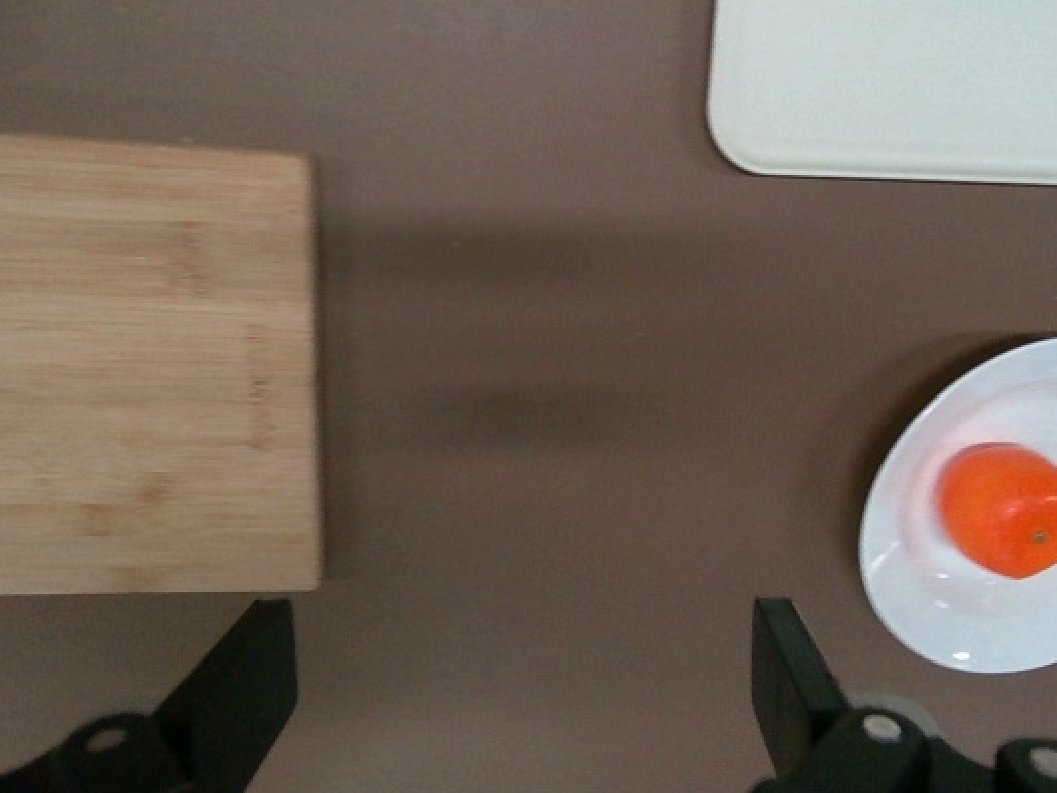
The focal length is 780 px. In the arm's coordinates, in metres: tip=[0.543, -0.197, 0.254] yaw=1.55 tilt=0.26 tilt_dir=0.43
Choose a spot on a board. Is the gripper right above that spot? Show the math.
Board: at (115, 362)
Going straight down, the gripper lands at: (496, 286)
Error right in the picture ~ -0.189 m
Error up in the picture ~ -0.024 m
Picture right, in the arm's axes = (cos(yaw), sin(yaw)) = (cos(1.55), sin(1.55)) = (0.021, 1.000)
Picture up, in the arm's axes = (-sin(yaw), cos(yaw)) = (-1.000, 0.021)
Move = error right * picture right + error up * picture up = -0.189 * (0.021, 1.000) + (-0.024) * (-1.000, 0.021) = (0.020, -0.190) m
New position = tip + move = (0.543, -0.197) + (0.020, -0.190) = (0.563, -0.387) m
Distance to move = sqrt(0.020**2 + (-0.190)**2) = 0.191 m
Lined up (within 0.02 m)? 0.191 >= 0.02, so no
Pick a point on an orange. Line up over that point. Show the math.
Orange: at (1011, 510)
Going straight down, the gripper lands at: (496, 286)
Error right in the picture ~ 0.284 m
Error up in the picture ~ -0.133 m
Picture right, in the arm's axes = (cos(yaw), sin(yaw)) = (cos(1.55), sin(1.55)) = (0.021, 1.000)
Picture up, in the arm's axes = (-sin(yaw), cos(yaw)) = (-1.000, 0.021)
Move = error right * picture right + error up * picture up = 0.284 * (0.021, 1.000) + (-0.133) * (-1.000, 0.021) = (0.139, 0.281) m
New position = tip + move = (0.543, -0.197) + (0.139, 0.281) = (0.682, 0.084) m
Distance to move = sqrt(0.139**2 + 0.281**2) = 0.313 m
Already lined up (within 0.02 m)? 0.313 >= 0.02, so no
